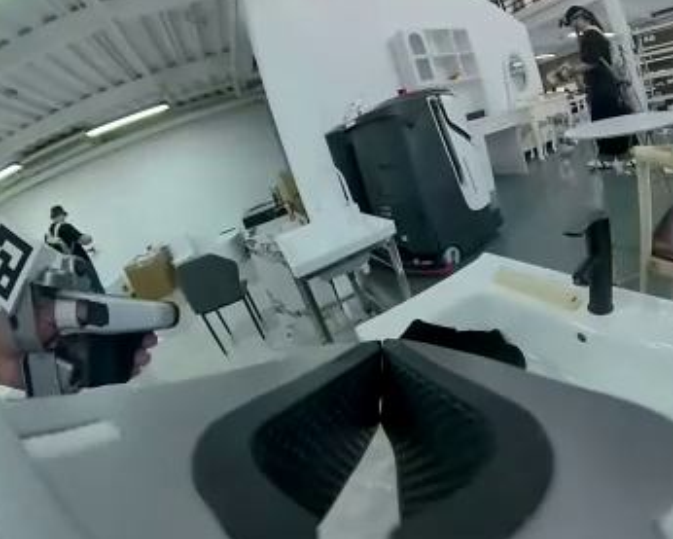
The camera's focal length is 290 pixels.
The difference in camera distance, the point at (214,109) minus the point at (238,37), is 5.9 feet.
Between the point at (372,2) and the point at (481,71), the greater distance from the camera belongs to the point at (481,71).
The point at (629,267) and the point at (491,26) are 12.6 feet apart.
